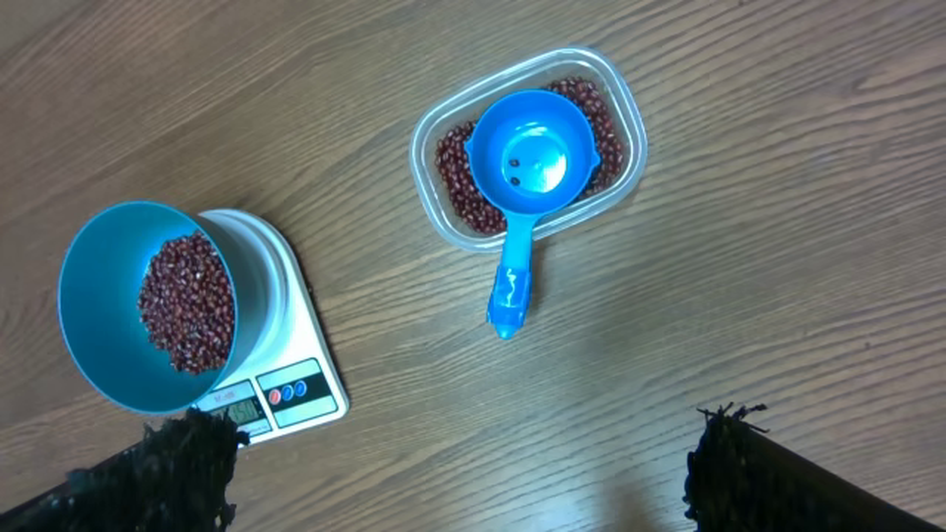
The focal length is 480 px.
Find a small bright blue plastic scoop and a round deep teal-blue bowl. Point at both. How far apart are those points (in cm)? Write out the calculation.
Small bright blue plastic scoop: pixel (529, 145), depth ≈ 37.1 cm
Round deep teal-blue bowl: pixel (123, 364), depth ≈ 40.8 cm
Offset in the image plane ≈ 38.7 cm
Depth offset = 40.8 − 37.1 = 3.7 cm
Distance = √(offset in the image plane² + depth offset²) = √(38.7² + 3.7²) = 38.9 cm
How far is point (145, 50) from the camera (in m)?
0.476
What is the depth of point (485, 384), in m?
0.424
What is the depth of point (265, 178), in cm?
45.6
